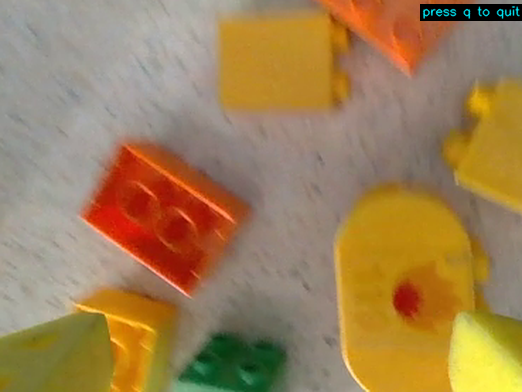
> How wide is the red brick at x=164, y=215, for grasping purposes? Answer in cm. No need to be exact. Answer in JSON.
{"estimate_cm": 5}
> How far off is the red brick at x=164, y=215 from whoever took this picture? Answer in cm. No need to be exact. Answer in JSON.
{"estimate_cm": 19}
